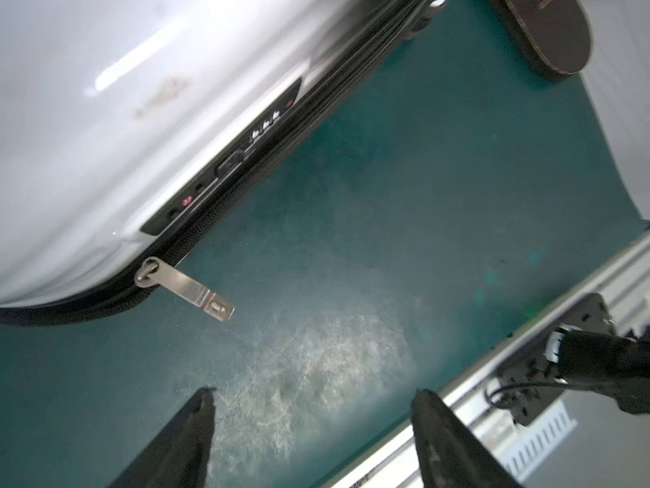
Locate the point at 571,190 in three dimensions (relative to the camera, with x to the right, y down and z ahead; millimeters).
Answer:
(343, -70, 420)

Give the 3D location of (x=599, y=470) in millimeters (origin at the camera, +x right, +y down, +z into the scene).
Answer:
(349, 270, 384)

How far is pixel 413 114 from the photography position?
347 millimetres

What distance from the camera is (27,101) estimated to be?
0.064 m

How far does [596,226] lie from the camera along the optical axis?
16.92 inches

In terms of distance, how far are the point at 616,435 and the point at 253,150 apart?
564mm

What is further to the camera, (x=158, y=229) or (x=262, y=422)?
(x=262, y=422)

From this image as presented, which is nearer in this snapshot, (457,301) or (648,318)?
(457,301)

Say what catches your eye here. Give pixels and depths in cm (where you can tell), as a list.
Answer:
- lock panel (235, 155): 14.2 cm
- black zipper track (245, 188)

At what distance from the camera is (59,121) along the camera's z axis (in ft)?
0.224

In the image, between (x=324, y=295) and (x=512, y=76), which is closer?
(x=324, y=295)

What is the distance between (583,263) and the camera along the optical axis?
0.414m

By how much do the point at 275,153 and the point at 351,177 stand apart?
5.75 inches

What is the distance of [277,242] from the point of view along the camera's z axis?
283 mm

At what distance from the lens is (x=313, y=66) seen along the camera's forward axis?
0.153 metres

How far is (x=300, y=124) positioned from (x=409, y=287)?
210 mm

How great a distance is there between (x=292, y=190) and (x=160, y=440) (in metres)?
0.243

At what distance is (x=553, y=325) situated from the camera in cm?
37.2
